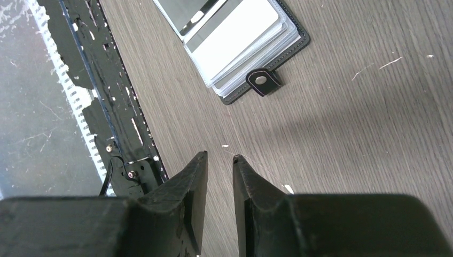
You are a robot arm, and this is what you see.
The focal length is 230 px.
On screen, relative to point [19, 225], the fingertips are higher.
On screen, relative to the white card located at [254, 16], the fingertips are lower.
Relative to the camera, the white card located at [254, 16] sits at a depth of 204 mm.
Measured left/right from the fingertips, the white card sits 30 mm right.
